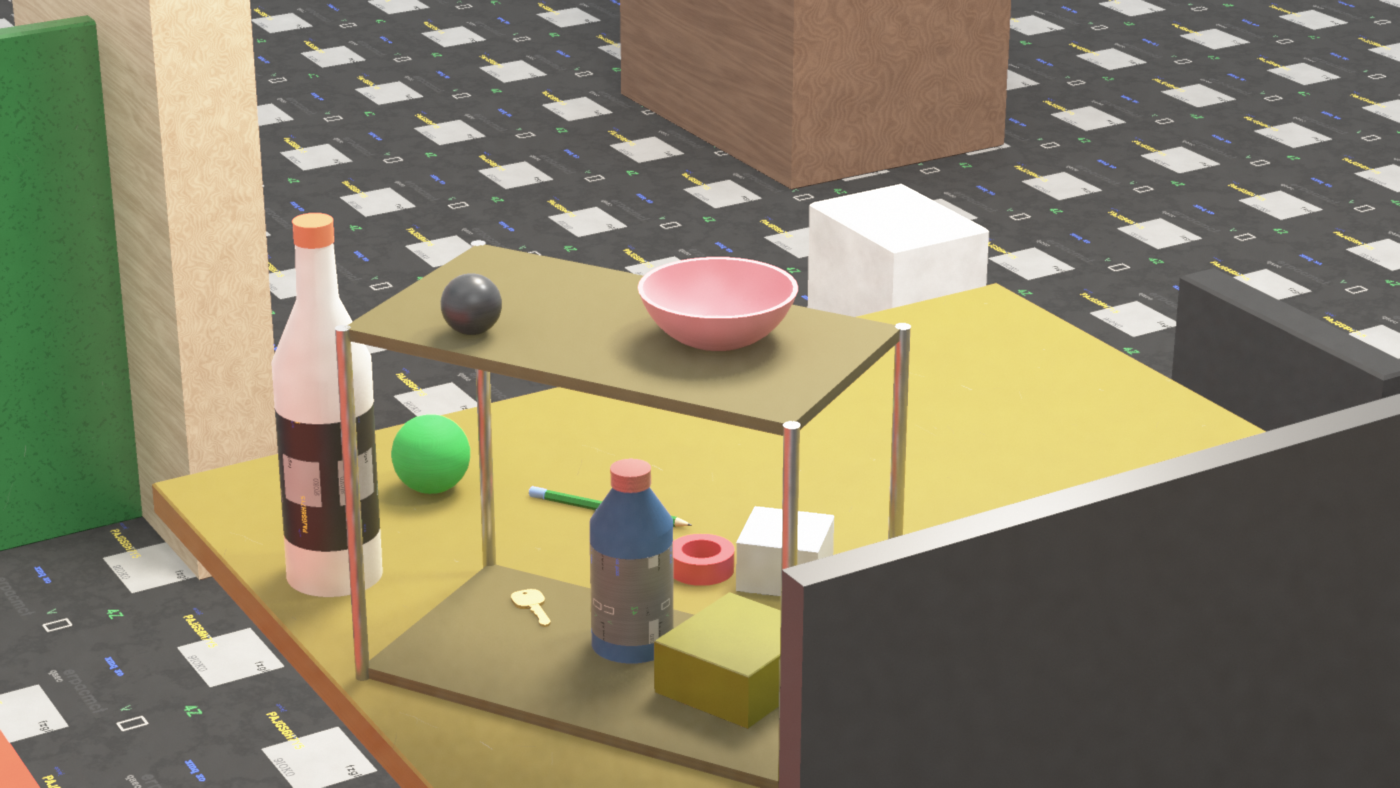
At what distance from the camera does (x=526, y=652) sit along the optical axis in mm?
2034

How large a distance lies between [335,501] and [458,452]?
0.190m

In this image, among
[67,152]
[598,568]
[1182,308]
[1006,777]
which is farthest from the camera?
[67,152]

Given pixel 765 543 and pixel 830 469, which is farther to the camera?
pixel 830 469

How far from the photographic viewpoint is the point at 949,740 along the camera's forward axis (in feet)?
4.696

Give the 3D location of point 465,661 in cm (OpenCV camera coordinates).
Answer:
(-17.5, 19.9, 202.2)

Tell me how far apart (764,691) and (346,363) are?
14.85 inches

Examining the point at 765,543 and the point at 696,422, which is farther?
the point at 696,422

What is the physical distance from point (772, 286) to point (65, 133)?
6.575 ft

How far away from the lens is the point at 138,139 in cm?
358.2

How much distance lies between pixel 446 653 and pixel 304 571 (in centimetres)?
16.2

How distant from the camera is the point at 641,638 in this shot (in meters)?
2.012

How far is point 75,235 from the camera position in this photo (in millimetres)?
3730

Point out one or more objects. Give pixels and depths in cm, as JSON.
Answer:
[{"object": "bottle", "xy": [630, 567], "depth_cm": 198.6}, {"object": "ball", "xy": [430, 454], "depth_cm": 225.5}]

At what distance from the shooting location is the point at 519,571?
2.150 m

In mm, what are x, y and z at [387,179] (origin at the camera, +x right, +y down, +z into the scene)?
(-603, -414, 5241)

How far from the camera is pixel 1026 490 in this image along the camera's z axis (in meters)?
2.302

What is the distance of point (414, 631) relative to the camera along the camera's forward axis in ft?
6.769
